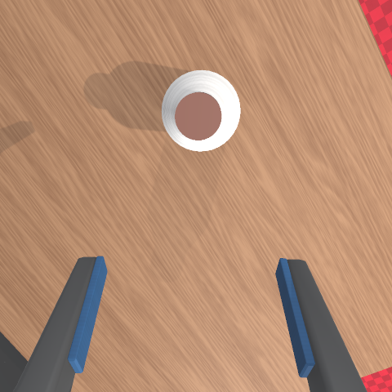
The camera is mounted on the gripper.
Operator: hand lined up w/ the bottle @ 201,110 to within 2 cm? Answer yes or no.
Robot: yes
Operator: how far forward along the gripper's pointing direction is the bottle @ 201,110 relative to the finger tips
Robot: Looks like 4.8 in.
